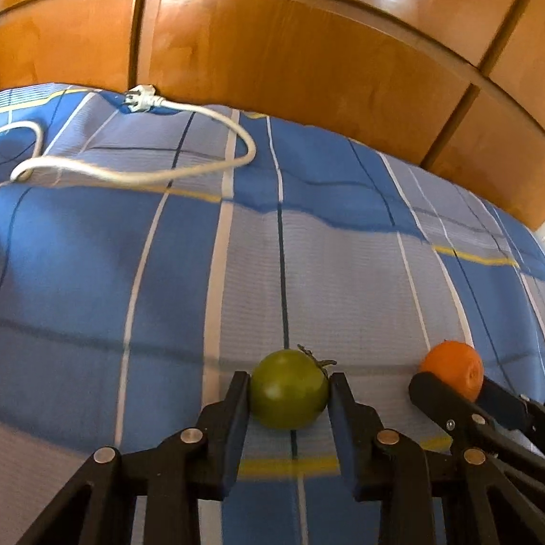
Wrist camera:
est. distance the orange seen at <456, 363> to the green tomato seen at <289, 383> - 0.092 m.
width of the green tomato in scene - 0.030 m.
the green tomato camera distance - 0.101 m.
